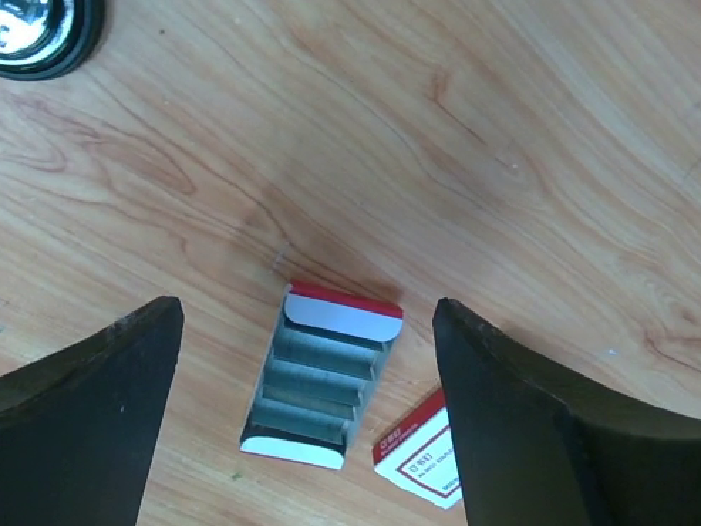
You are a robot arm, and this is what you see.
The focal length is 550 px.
How much distance separates the camera from point (282,107)? Reply in plain English.
=> Roughly 15.4 centimeters.
whether point (221,378) is farther from the viewer than point (405,182)
=> yes
How far from the camera would you say point (316,323) is? Reply in plain English.
=> Depth: 17.5 centimeters.
Report the depth value at point (556,221). Reply in plain English.
=> About 17.7 centimeters from the camera.
Can you tell how far point (88,215) is from the camera? Reply in plain English.
=> Approximately 16.4 centimeters.
